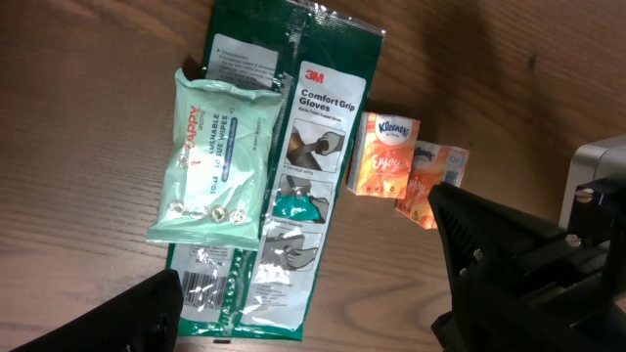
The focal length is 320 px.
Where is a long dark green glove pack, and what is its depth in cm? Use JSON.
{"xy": [291, 49], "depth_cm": 25.1}
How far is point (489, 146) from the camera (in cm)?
34.3
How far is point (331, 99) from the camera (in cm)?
26.4
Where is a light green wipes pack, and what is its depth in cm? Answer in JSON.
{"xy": [225, 115], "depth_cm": 22.6}
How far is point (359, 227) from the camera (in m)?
0.32
